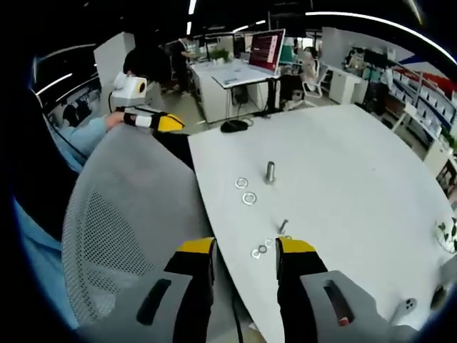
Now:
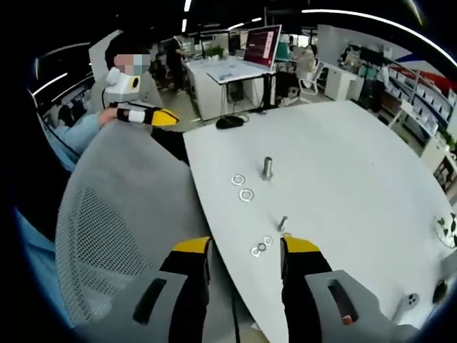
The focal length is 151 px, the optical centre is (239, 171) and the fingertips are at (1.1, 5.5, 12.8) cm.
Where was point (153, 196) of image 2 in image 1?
[159, 199]
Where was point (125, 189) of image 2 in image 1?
[131, 192]
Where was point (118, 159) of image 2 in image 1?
[125, 163]
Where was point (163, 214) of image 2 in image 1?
[167, 216]
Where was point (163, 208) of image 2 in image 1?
[168, 210]
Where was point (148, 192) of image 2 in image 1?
[153, 195]
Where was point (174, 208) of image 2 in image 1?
[178, 210]
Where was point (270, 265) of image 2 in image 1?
[269, 267]
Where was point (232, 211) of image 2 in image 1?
[235, 214]
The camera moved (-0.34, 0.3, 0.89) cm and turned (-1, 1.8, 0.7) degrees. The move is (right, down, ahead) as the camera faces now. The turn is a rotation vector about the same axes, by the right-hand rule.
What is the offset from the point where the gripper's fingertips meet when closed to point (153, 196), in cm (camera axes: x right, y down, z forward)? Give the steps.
Same point in image 1: (159, 199)
Lens distortion: too large to triangulate
Estimated depth ≈ 26.1 cm
Right of the camera ≈ -16.8 cm
Down from the camera ≈ 4.9 cm
Offset = (right, down, depth) − fingertips = (-16.8, 4.9, 26.1) − (1.1, 5.5, 12.8) = (-17.9, -0.6, 13.3) cm
Between the fingers? no
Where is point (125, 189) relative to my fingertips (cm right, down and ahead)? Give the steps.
Same point in image 1: (131, 192)
Lens distortion: too large to triangulate
Estimated depth ≈ 20.0 cm
Right of the camera ≈ -19.1 cm
Down from the camera ≈ 3.0 cm
Offset = (right, down, depth) − fingertips = (-19.1, 3.0, 20.0) − (1.1, 5.5, 12.8) = (-20.2, -2.5, 7.2) cm
Between the fingers? no
